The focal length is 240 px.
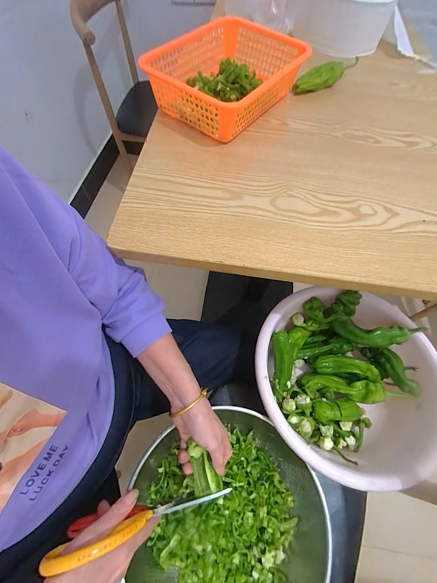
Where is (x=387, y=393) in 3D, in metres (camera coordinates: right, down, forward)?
(0.325, 0.195, 0.464)

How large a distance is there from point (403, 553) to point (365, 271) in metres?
0.980

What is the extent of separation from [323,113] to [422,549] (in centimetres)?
121.9

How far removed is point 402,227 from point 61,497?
22.34 inches

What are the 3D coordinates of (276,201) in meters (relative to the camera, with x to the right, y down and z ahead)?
(0.086, -0.134, 0.359)

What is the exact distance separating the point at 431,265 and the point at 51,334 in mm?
466

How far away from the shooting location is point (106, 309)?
1.039ft

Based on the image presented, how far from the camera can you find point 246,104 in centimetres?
35.5

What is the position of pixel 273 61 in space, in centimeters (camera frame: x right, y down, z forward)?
(11.1, -47.0, 49.4)

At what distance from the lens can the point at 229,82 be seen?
40.0cm

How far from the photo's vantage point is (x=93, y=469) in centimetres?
33.1

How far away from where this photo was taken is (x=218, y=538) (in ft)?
1.157

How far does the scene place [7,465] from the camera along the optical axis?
231 mm

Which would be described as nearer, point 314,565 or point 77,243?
point 77,243

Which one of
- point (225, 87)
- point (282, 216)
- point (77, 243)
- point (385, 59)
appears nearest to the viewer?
point (77, 243)

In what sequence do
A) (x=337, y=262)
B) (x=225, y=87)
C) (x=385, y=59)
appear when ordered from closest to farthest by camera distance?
1. (x=337, y=262)
2. (x=225, y=87)
3. (x=385, y=59)

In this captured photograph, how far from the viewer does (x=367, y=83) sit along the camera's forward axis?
50.6 centimetres

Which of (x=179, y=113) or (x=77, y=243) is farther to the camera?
(x=179, y=113)

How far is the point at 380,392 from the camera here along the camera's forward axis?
463mm

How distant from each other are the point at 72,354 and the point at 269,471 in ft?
1.331

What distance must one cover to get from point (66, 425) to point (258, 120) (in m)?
0.549

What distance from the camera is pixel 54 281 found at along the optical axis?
230 mm
